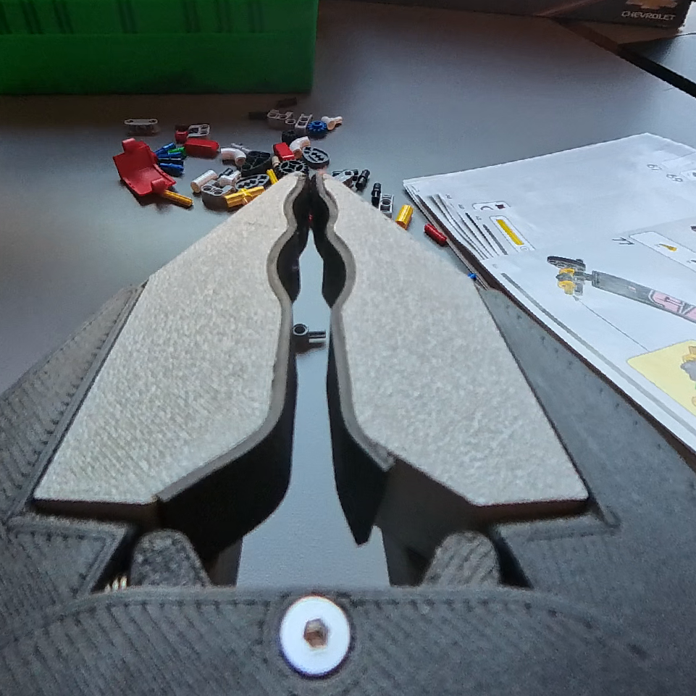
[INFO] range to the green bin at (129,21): 37 cm.
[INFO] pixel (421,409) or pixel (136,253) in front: Pixel (421,409).
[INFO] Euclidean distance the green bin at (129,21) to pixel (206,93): 8 cm.
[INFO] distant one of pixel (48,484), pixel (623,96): Pixel (623,96).
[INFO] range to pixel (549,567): 7 cm.
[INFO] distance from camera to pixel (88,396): 8 cm.
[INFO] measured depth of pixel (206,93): 43 cm.
